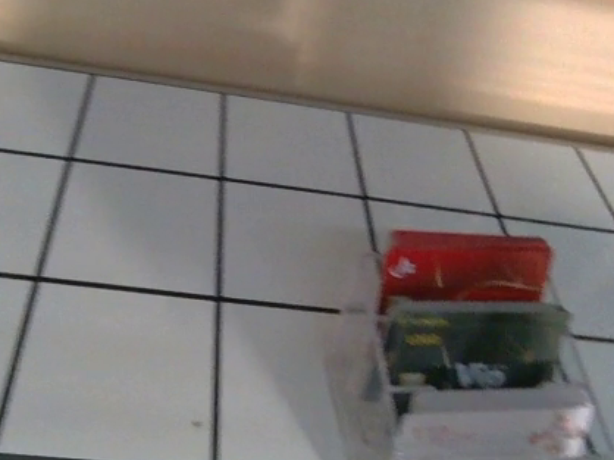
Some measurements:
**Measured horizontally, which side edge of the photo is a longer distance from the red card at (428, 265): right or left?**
left

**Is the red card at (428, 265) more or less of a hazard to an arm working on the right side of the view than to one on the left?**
more

